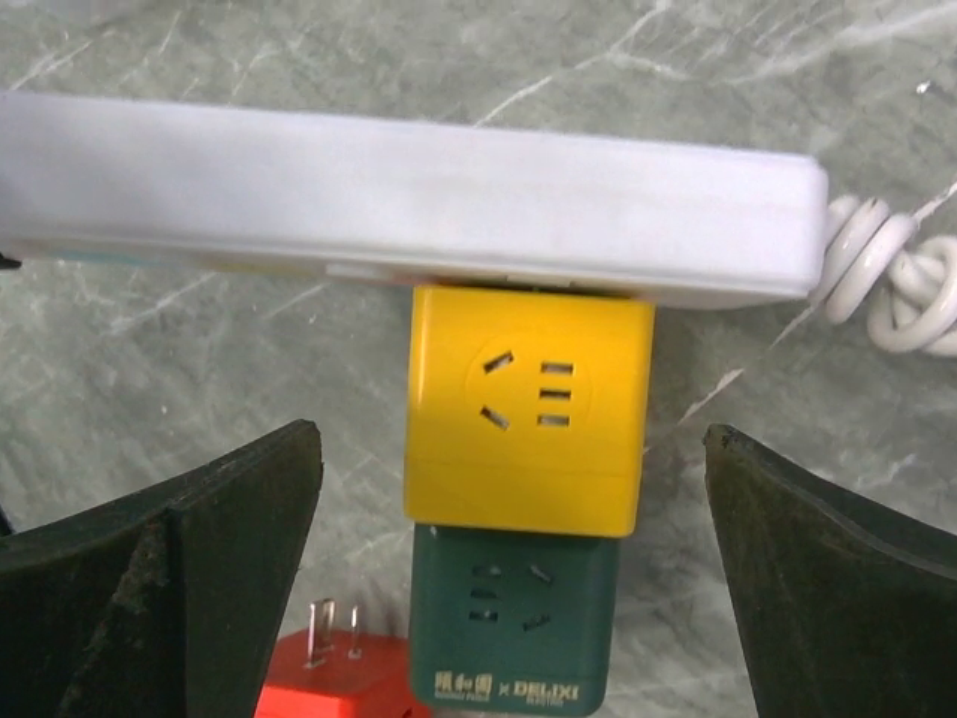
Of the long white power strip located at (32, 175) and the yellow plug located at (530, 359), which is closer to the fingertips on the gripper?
yellow plug
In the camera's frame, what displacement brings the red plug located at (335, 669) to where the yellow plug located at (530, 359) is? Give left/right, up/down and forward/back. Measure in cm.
right by 6.7, then up by 10.6, then back by 6.9
